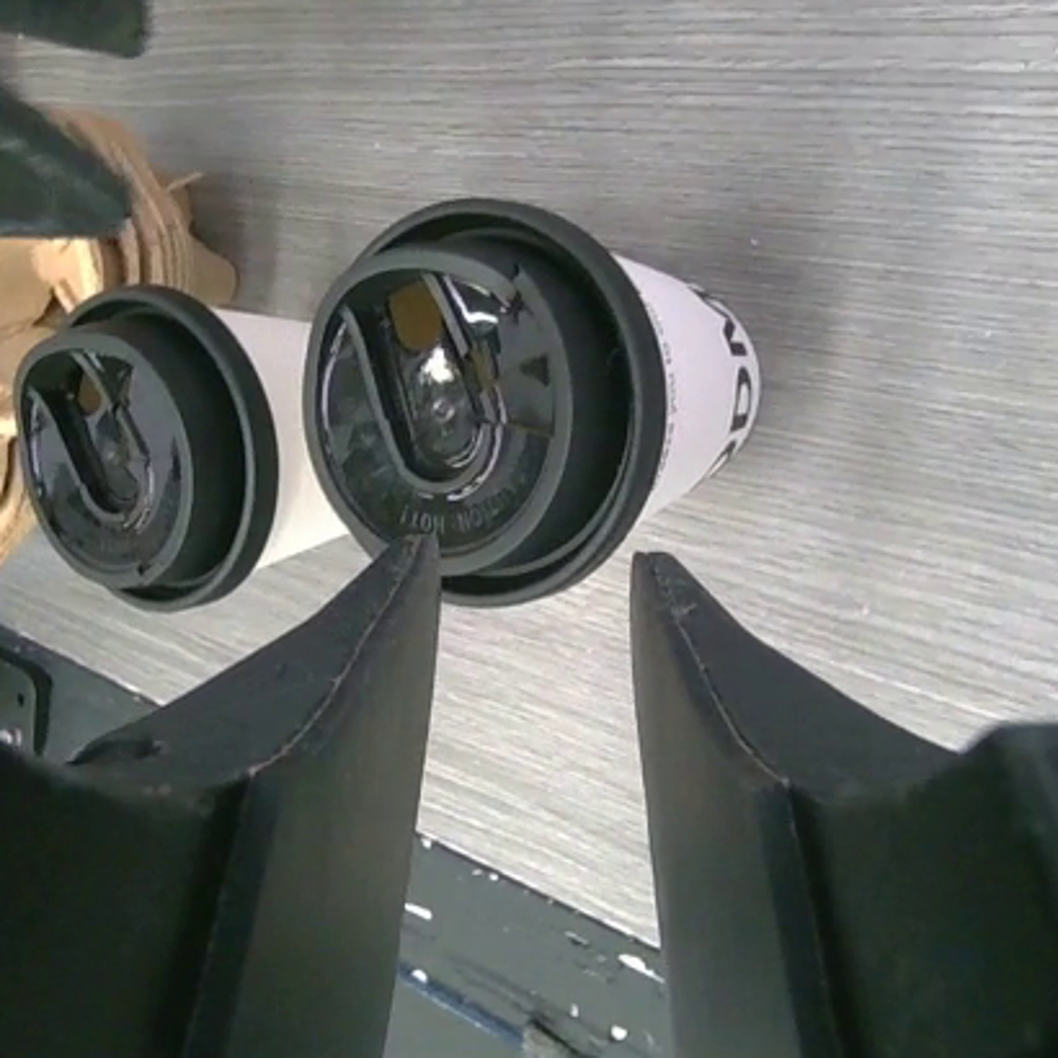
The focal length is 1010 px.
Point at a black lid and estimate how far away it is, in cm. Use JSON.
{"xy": [145, 427], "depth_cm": 25.9}
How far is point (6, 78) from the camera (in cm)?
46.5
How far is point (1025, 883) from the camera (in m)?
0.034
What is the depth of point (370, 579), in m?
0.124
